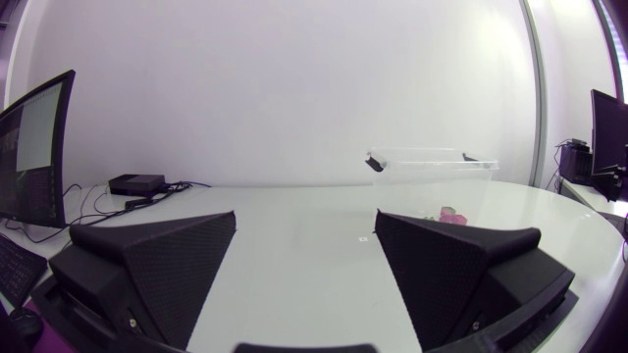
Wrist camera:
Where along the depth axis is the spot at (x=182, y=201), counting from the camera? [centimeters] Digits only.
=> 64.0
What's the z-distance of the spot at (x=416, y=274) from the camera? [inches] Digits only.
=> 2.6
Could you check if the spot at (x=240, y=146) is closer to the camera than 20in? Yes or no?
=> No.
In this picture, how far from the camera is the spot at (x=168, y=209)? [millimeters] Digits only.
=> 569
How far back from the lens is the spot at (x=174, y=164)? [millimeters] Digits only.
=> 781
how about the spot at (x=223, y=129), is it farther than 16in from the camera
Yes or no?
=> Yes.
